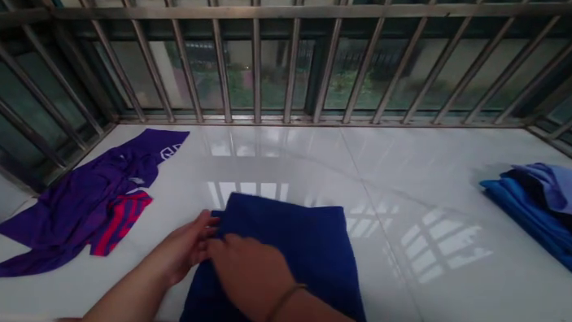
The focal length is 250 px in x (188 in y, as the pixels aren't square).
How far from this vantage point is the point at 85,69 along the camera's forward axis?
66.6 cm

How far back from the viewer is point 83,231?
1.582 feet

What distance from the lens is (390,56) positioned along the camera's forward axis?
2.553ft

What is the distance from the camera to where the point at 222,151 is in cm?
99.3

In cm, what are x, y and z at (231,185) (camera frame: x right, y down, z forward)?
(-28.1, 16.2, 124.4)

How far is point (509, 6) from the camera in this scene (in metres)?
0.60

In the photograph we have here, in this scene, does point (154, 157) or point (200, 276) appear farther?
point (154, 157)

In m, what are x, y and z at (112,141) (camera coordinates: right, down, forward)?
(-0.559, -0.083, 0.749)

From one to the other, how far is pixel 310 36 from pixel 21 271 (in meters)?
0.94

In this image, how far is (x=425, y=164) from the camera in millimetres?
1080

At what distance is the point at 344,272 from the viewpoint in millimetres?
457

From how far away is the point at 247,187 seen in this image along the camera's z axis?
49.39 inches

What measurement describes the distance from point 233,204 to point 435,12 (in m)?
0.72

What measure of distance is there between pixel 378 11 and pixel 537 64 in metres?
0.53

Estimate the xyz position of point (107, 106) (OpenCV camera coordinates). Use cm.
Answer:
(-60.7, -24.3, 78.2)

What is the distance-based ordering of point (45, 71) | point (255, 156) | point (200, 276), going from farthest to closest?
point (255, 156) > point (45, 71) > point (200, 276)

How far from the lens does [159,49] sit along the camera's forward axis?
6.016 ft

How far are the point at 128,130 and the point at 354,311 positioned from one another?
869 mm

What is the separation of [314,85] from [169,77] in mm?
1874

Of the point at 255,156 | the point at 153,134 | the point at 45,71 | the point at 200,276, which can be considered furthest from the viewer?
the point at 255,156

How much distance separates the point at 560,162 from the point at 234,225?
0.97 meters

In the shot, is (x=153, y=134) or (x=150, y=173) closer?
(x=150, y=173)

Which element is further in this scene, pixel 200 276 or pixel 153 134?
pixel 153 134
